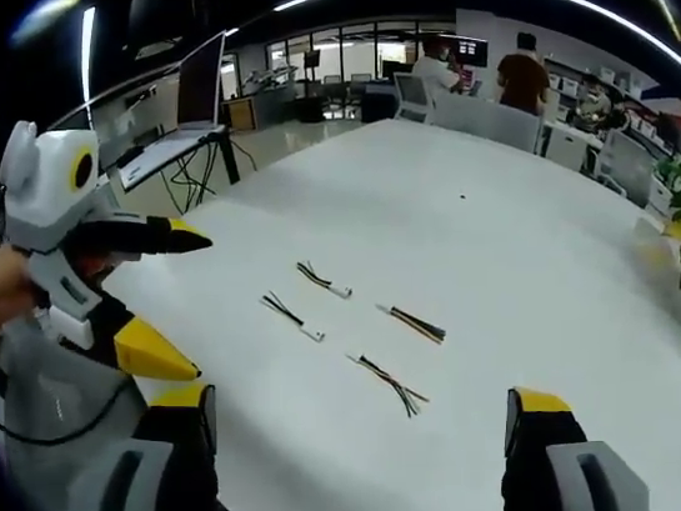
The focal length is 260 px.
Q: How far from the spot at x=359, y=335 is the spot at x=306, y=214?
A) 166 mm B) 264 mm C) 671 mm D) 421 mm
A: B
Q: Does the spot at x=306, y=214 sit beyond the 900 mm mark from the camera?
A) No B) Yes
A: A
Q: Report the depth value at the spot at x=392, y=487.
A) 271 mm B) 148 mm
A: B
Q: Judging from the image, how far is the spot at x=359, y=96 from the spot at x=319, y=450?
A) 2957 mm B) 5703 mm
A: B
Q: What's the spatial distance between the spot at x=395, y=342 and the spot at x=392, y=487?
A) 268 mm B) 148 mm
A: B
Q: Camera distance of the spot at x=395, y=342?
A) 259 mm B) 519 mm
A: A
Q: How far from the camera would you say the spot at x=359, y=335 is?
A) 271 mm B) 514 mm C) 975 mm
A: A
Q: Distance of the spot at x=319, y=450 from the lens?
A) 267 mm B) 181 mm
A: B
